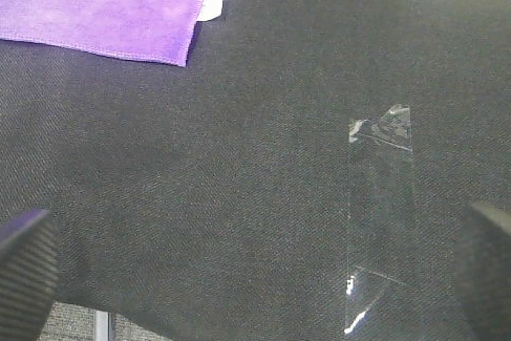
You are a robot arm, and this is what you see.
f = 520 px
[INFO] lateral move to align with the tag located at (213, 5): Left 2.9 centimetres.
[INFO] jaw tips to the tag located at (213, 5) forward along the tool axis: 37.5 centimetres.
